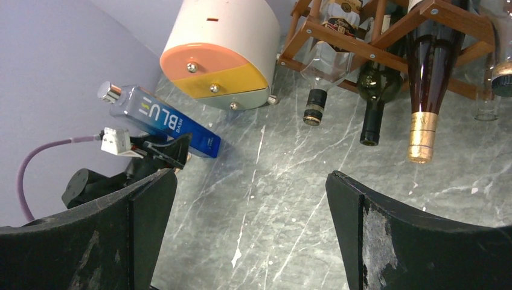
Operator: Placing a thin print of this photo face down on a lightbox and looking down through the paper, which side would the gold-foiled dark bottle at pixel (425, 90) appear on: right or left?
Robot: left
Operator: A vertical line starts at the photo's centre and slides sideways. To reach a side edge without ever crossing the dark green bottle at pixel (374, 90), which way should it slide, left or right?
Robot: left
